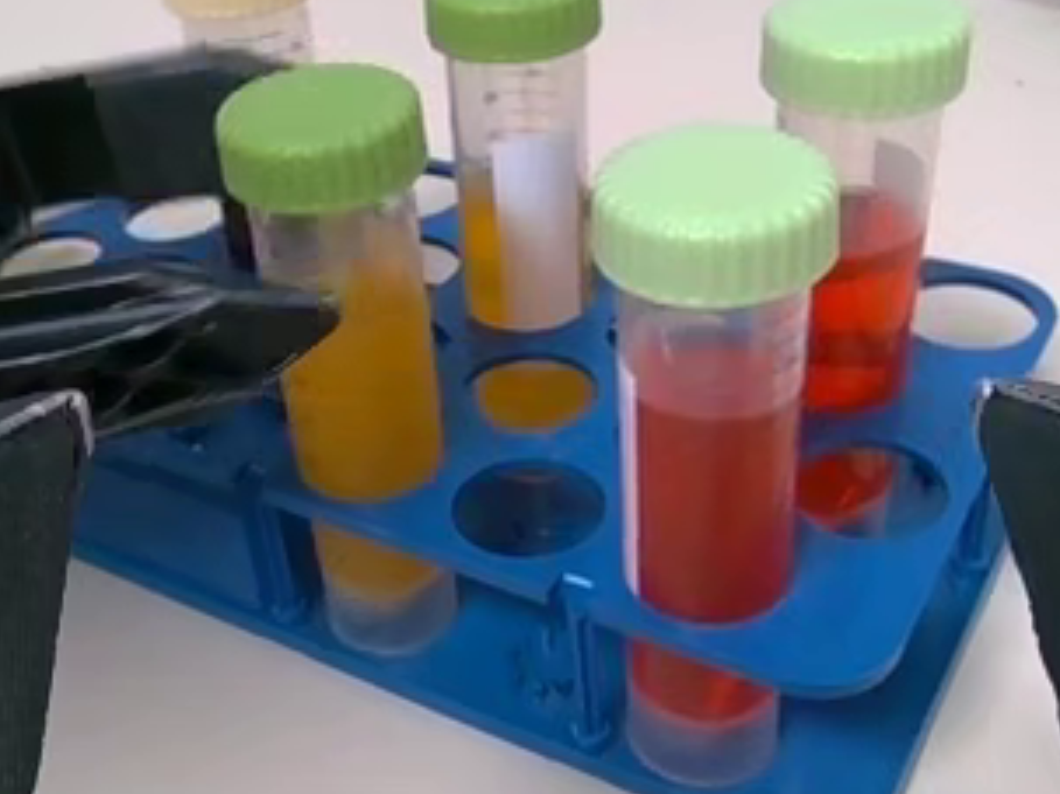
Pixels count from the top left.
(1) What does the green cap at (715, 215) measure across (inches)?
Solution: 1.4
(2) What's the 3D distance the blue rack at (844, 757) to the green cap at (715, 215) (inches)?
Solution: 4.5
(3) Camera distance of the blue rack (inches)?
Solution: 9.9
